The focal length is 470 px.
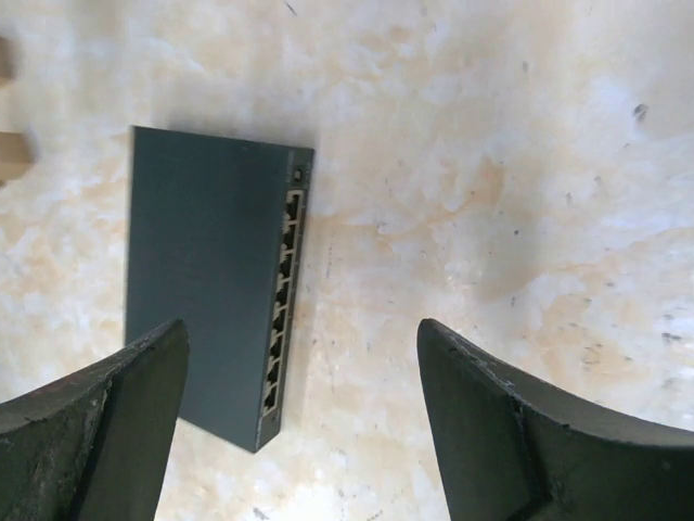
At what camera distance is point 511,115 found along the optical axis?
7.59 inches

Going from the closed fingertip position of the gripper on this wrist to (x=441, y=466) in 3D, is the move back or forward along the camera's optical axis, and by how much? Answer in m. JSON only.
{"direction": "back", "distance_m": 0.024}

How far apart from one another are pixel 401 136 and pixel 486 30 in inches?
2.06

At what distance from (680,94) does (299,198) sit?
0.152 metres

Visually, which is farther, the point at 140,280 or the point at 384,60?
the point at 140,280

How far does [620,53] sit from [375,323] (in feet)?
0.479

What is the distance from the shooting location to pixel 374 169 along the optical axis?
21.9 centimetres

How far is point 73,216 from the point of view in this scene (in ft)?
1.026

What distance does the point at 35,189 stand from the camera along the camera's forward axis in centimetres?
32.6

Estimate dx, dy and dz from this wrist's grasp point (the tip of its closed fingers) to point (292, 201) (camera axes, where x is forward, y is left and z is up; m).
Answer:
(0.076, 0.012, 0.050)

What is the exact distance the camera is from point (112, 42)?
0.901 ft

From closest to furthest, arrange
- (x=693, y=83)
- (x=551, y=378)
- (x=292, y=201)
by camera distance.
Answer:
1. (x=693, y=83)
2. (x=551, y=378)
3. (x=292, y=201)

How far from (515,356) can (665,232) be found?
0.073 meters

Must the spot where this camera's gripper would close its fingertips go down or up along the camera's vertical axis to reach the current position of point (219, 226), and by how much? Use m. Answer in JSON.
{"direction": "up", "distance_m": 0.038}

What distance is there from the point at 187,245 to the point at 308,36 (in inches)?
4.72

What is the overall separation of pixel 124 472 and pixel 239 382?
14.7cm

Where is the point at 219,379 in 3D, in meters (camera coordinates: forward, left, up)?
(0.244, 0.068, -0.063)

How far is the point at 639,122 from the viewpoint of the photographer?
17.6cm

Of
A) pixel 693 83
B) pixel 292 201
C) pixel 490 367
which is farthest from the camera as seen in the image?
pixel 292 201

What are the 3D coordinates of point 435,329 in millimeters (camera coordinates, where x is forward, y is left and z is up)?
(134, -24, -19)

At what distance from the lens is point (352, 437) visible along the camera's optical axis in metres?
0.245

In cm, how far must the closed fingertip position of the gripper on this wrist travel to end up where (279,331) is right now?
9.6

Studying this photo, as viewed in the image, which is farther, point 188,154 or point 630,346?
point 188,154

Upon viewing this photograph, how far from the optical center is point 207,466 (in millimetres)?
292

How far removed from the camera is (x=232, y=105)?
24.6 centimetres

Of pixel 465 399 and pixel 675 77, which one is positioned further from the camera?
pixel 675 77

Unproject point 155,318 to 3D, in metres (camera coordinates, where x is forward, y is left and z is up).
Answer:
(0.257, 0.108, -0.033)
